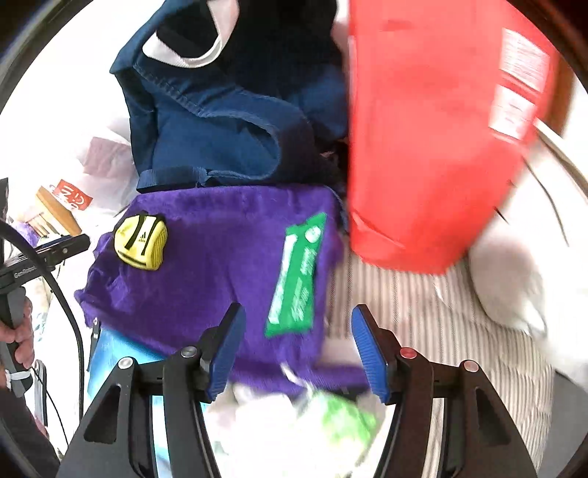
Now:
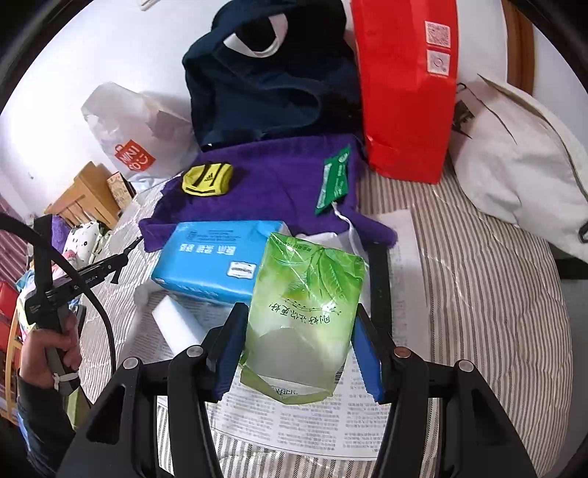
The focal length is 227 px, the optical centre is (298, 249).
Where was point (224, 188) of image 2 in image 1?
[156, 261]
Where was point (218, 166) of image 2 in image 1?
[151, 222]
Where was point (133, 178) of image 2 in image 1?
[76, 215]
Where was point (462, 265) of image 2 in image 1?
hidden
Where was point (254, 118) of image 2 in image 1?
[201, 149]
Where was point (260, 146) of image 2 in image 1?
[203, 195]
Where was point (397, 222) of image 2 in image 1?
hidden
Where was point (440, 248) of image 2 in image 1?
hidden
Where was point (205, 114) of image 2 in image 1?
[145, 139]
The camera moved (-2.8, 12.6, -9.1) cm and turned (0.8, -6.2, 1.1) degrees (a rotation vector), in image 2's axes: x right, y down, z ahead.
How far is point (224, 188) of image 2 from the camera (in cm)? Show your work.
In image 1: (156, 261)
Lens distortion: too large to triangulate
Depth by eye ≈ 36.2 cm
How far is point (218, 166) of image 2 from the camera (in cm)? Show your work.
In image 1: (151, 222)
Lens distortion: too large to triangulate
Depth by eye ≈ 38.5 cm
